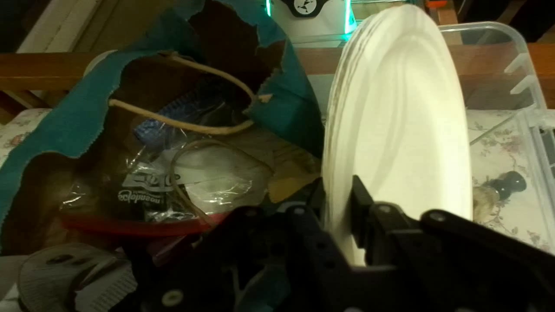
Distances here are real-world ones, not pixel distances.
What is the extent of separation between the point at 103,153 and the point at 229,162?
140 millimetres

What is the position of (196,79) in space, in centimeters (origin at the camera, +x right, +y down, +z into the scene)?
(-10.8, -10.1, 41.1)

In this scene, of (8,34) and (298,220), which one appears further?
(8,34)

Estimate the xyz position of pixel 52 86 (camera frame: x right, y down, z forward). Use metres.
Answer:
(-0.466, -0.147, 0.653)

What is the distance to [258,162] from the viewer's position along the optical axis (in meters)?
0.308

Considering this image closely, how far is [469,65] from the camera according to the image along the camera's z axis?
404mm

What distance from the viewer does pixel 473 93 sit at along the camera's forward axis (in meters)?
0.434

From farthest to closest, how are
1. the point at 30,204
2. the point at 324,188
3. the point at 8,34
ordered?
the point at 8,34
the point at 30,204
the point at 324,188

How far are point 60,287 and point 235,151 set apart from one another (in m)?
0.217

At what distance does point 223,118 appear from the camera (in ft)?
1.276

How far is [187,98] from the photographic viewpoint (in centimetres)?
41.2

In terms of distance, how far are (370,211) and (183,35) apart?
0.209 m

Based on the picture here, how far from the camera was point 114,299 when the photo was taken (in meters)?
0.326

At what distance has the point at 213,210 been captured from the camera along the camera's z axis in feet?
0.960

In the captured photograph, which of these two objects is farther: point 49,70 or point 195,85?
point 49,70

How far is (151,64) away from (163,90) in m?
0.117

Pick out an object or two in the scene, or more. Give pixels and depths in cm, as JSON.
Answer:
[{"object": "bag", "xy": [56, 123], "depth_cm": 24.1}]

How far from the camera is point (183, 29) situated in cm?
25.0
